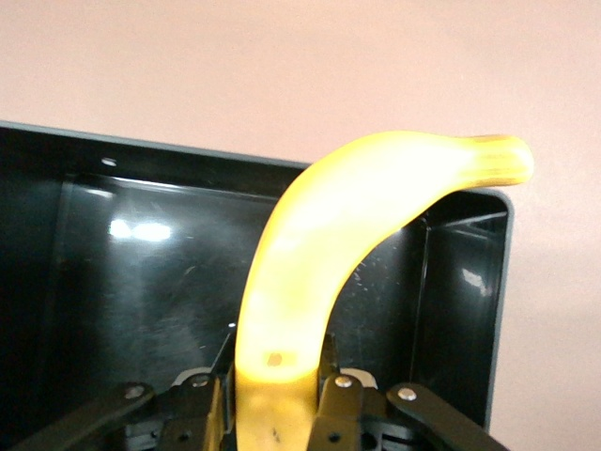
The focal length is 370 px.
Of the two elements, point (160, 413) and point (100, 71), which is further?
point (100, 71)

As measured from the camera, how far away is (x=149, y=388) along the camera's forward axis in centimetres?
11.4

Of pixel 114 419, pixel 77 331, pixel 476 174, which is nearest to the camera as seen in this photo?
pixel 114 419

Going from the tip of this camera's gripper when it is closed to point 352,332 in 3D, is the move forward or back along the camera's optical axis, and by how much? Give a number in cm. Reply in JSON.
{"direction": "forward", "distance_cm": 13.9}

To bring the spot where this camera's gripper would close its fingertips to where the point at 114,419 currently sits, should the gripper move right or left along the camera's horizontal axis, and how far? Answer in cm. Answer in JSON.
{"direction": "left", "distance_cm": 4.1}

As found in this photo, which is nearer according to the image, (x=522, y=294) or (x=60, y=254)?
(x=60, y=254)

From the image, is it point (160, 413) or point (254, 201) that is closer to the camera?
point (160, 413)

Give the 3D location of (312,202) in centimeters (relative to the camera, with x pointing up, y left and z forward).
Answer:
(0.9, -0.3, 12.3)

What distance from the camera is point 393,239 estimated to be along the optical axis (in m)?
0.31

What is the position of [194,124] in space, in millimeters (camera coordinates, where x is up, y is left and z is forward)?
(88, 91, 303)

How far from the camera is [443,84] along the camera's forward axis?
1.035 feet

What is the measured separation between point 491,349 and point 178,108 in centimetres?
29.1

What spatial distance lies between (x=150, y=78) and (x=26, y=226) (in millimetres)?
150

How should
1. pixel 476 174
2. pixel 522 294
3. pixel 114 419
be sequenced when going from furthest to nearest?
1. pixel 522 294
2. pixel 476 174
3. pixel 114 419

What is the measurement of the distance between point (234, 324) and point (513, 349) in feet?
0.79

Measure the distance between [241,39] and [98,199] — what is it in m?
0.18

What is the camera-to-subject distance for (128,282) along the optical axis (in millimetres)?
296

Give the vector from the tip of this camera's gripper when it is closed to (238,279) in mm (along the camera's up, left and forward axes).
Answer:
(21, 43, 136)

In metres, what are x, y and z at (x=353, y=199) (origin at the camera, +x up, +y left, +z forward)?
(0.010, -0.017, 0.122)

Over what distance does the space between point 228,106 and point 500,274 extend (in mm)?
240

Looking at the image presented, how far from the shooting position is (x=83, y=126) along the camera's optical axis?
299mm

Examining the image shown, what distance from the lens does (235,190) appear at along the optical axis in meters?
0.30

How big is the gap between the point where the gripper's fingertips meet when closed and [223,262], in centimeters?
15.1

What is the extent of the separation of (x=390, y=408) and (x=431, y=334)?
0.19 meters

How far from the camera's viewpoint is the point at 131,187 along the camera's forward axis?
0.30 meters

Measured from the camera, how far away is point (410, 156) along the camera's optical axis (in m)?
0.12

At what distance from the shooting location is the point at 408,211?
125mm
